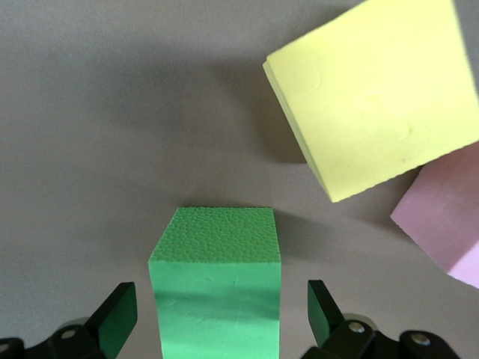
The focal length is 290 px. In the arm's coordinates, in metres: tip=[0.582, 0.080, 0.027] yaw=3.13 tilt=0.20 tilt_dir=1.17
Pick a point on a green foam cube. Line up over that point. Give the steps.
Green foam cube: pixel (215, 280)
Going straight down, the gripper lands at: (222, 286)
Error right in the picture ≈ 0.002 m
Error up in the picture ≈ 0.024 m
Picture right, in the arm's axes = (cos(yaw), sin(yaw)) = (cos(3.13), sin(3.13)) = (-1.000, 0.012)
Picture up, in the arm's axes = (-sin(yaw), cos(yaw)) = (-0.012, -1.000)
Move = error right · picture right + error up · picture up = 0.002 · (-1.000, 0.012) + 0.024 · (-0.012, -1.000) = (-0.002, -0.024) m
Goal = tip + move = (0.582, 0.080) + (-0.002, -0.024) = (0.580, 0.056) m
Length of the move = √((-0.002)² + (-0.024)²) = 0.024 m
Lined up before moving (within 0.02 m)? 0.024 ≥ 0.02, so no
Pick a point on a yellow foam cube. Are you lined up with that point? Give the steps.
Yellow foam cube: pixel (374, 98)
Going straight down, the gripper lands at: (222, 286)
Error right in the picture ≈ 0.061 m
Error up in the picture ≈ 0.103 m
Picture right, in the arm's axes = (cos(yaw), sin(yaw)) = (cos(3.13), sin(3.13)) = (-1.000, 0.012)
Picture up, in the arm's axes = (-sin(yaw), cos(yaw)) = (-0.012, -1.000)
Move = error right · picture right + error up · picture up = 0.061 · (-1.000, 0.012) + 0.103 · (-0.012, -1.000) = (-0.062, -0.102) m
Goal = tip + move = (0.582, 0.080) + (-0.062, -0.102) = (0.520, -0.022) m
Length of the move = √((-0.062)² + (-0.102)²) = 0.119 m
Lined up (within 0.02 m)? 0.119 ≥ 0.02, so no
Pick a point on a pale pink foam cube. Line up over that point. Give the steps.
Pale pink foam cube: pixel (449, 220)
Going straight down, the gripper lands at: (222, 286)
Error right in the picture ≈ 0.109 m
Error up in the picture ≈ 0.047 m
Picture right, in the arm's axes = (cos(yaw), sin(yaw)) = (cos(3.13), sin(3.13)) = (-1.000, 0.012)
Picture up, in the arm's axes = (-sin(yaw), cos(yaw)) = (-0.012, -1.000)
Move = error right · picture right + error up · picture up = 0.109 · (-1.000, 0.012) + 0.047 · (-0.012, -1.000) = (-0.110, -0.046) m
Goal = tip + move = (0.582, 0.080) + (-0.110, -0.046) = (0.472, 0.034) m
Length of the move = √((-0.110)² + (-0.046)²) = 0.119 m
Lined up before moving (within 0.02 m)? 0.119 ≥ 0.02, so no
